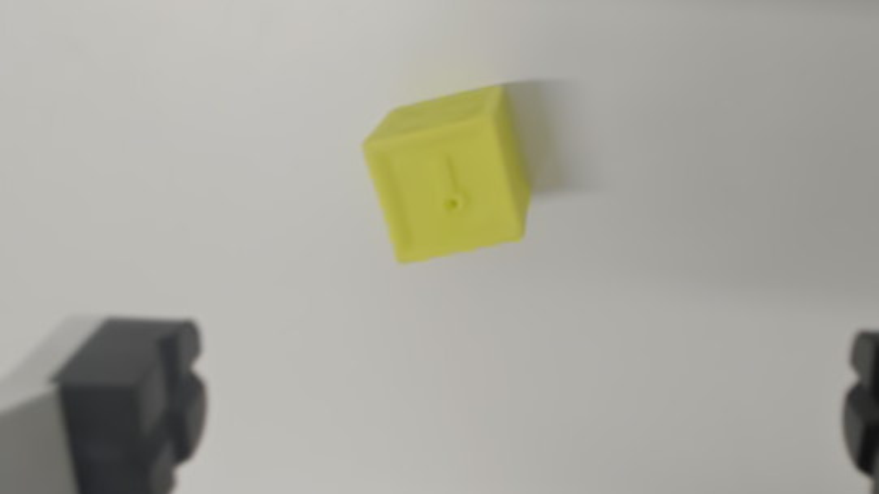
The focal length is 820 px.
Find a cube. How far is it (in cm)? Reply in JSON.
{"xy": [445, 166], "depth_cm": 32.9}
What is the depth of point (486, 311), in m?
0.40
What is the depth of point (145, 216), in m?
0.39
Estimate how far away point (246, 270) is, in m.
0.40
